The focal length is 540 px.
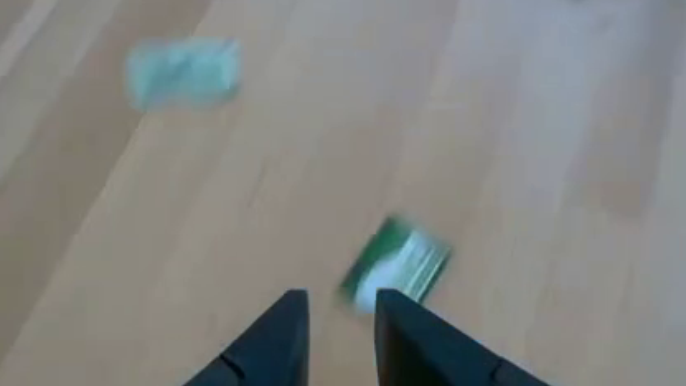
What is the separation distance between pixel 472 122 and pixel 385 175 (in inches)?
2.61

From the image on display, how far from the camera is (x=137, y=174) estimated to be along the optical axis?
0.272 meters

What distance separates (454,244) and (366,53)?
126mm

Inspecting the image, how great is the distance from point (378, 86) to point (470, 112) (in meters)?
0.057

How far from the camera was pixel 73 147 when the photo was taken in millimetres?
269

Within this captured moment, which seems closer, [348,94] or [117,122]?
[117,122]

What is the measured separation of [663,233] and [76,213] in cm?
32.6

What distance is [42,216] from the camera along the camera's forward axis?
0.825 ft

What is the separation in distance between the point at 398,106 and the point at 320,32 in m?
0.066

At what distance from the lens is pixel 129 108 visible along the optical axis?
0.284 metres

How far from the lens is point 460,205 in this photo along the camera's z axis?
307 millimetres

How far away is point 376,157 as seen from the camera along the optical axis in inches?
12.08

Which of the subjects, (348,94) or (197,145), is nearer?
(197,145)

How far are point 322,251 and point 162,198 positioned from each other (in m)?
0.088

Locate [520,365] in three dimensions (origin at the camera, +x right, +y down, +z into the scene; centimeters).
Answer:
(8.9, 8.8, 28.1)

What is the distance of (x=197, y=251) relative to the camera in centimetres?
26.4

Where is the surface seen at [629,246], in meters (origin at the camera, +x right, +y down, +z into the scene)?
(0.160, 0.031, 0.321)

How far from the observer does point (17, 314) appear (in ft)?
0.762

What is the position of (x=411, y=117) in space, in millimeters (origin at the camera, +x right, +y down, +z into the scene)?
(39, -43, 322)

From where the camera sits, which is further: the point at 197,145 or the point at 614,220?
the point at 614,220

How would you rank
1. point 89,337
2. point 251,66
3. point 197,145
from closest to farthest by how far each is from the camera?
point 89,337, point 197,145, point 251,66

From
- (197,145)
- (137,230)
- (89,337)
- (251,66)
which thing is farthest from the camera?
(251,66)

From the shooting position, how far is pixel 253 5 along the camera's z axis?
1.075ft
